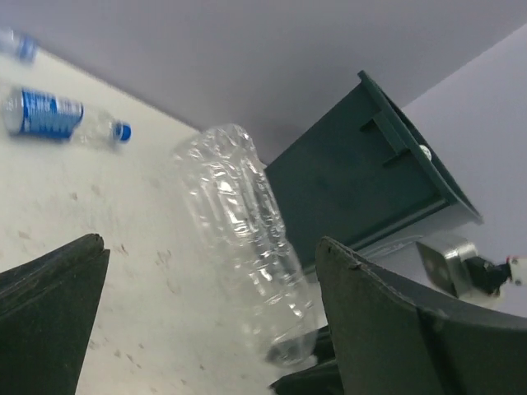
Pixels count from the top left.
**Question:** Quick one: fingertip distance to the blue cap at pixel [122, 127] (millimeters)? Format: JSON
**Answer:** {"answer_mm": 443}

